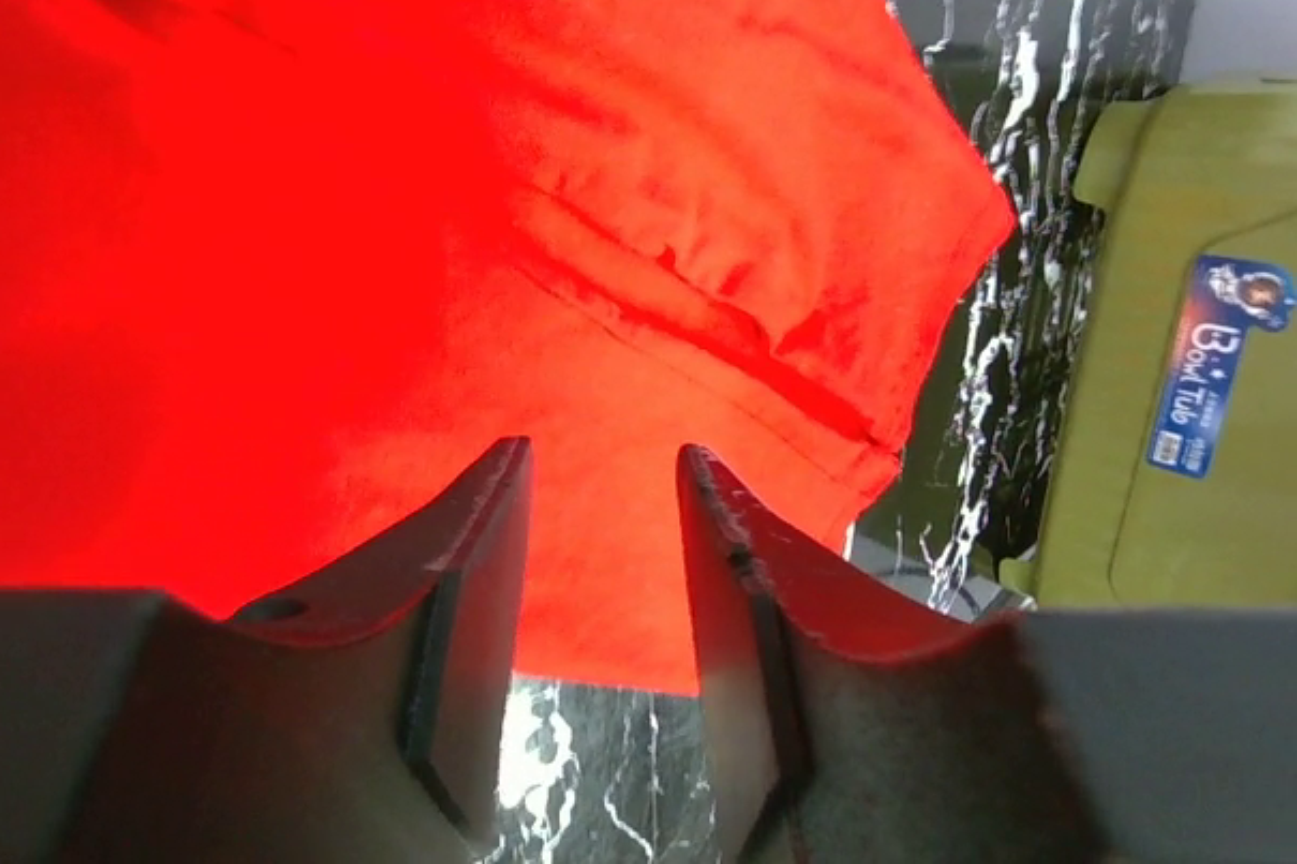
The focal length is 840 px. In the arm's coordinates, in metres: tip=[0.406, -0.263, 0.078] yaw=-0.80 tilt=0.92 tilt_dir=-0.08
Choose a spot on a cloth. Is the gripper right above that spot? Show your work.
Cloth: at (356, 161)
Spot straight below the gripper: (424, 384)
Gap right in the image ≈ -0.011 m
Gap up in the image ≈ 0.050 m
Image right, in the arm's axes = (cos(yaw), sin(yaw)) = (cos(-0.80), sin(-0.80)) = (0.697, -0.717)
Image up, in the arm's axes = (-sin(yaw), cos(yaw)) = (0.717, 0.697)
Move = gap right × image right + gap up × image up = -0.011 × (0.697, -0.717) + 0.050 × (0.717, 0.697) = (0.028, 0.043) m
Target = tip + move = (0.406, -0.263) + (0.028, 0.043) = (0.434, -0.220) m
Length of the move = √(0.028² + 0.043²) = 0.051 m
Lined up (within 0.02 m)? 0.051 ≥ 0.02, so no
